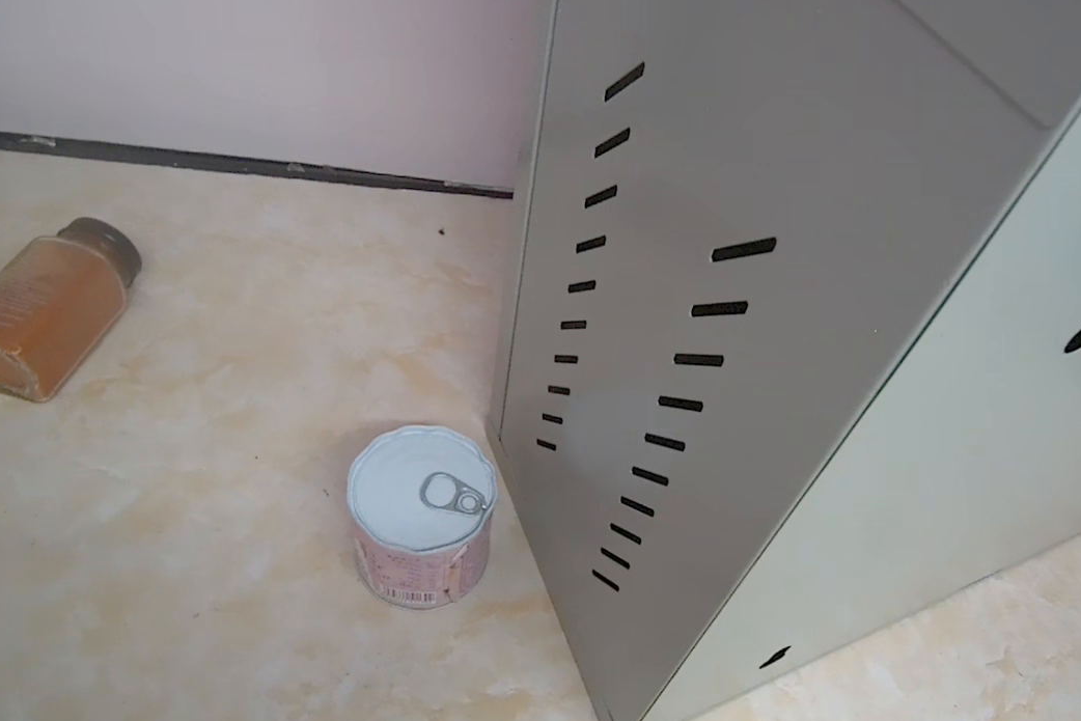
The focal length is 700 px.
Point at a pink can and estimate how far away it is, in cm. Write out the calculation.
Pixel: (423, 475)
Opposite edges: (353, 517), (490, 517)
Size in pixels = 490 − 353 = 137 px
Actual size ≈ 6.7 cm
Depth = focal length × actual size / size in pixels = 700 × 6.7 / 137 = 34.2 cm
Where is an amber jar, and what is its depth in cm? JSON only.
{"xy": [50, 307], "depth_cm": 38.9}
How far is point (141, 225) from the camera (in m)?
0.49
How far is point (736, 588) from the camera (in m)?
0.23
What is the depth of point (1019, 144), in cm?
11.5
